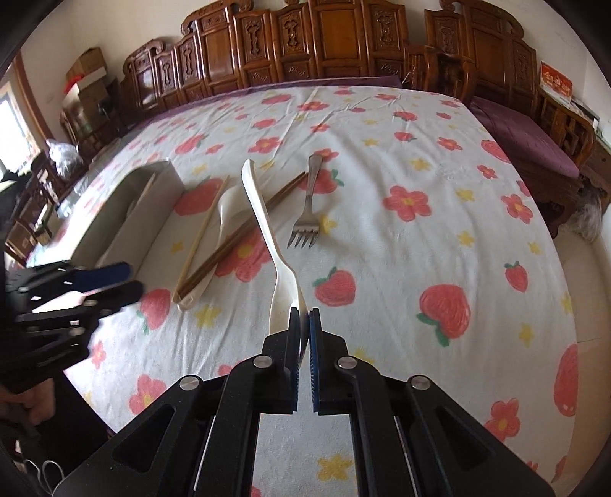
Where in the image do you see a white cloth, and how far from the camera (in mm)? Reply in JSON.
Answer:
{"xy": [420, 172], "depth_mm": 262}

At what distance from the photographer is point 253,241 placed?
236 millimetres

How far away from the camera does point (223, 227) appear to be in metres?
0.239

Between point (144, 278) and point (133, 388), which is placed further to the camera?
point (144, 278)

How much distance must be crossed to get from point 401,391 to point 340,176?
0.253m

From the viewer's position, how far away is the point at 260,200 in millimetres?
154

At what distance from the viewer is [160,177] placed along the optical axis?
26.0 cm

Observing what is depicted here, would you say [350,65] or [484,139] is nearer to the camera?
[484,139]

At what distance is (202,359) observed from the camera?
173 millimetres

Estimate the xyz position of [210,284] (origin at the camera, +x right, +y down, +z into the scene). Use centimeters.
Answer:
(-9.1, 2.6, 21.4)

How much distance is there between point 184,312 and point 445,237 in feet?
0.868

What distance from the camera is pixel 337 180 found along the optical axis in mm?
270

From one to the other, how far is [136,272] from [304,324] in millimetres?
242

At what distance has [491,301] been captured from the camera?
0.521ft

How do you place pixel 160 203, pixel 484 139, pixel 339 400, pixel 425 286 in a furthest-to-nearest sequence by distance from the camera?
1. pixel 484 139
2. pixel 160 203
3. pixel 425 286
4. pixel 339 400

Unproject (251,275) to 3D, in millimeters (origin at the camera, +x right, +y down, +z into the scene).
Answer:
(-48, 16, 213)

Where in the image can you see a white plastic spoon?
(264,226)

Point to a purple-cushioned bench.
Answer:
[527,134]

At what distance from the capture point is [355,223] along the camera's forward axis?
22.9cm

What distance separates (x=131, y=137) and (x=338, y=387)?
1071 millimetres
